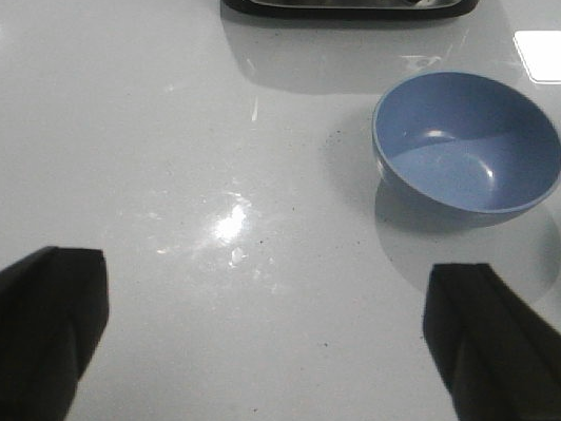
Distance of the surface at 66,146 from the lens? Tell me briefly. Maybe 426 mm.
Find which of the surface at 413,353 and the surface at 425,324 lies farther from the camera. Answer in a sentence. The surface at 413,353 is deeper.
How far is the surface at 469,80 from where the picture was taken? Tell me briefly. Estimated at 408 mm.
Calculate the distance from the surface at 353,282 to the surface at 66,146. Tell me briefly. Roughly 257 mm in a straight line.
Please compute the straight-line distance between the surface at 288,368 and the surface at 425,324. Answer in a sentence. It comes to 234 mm.
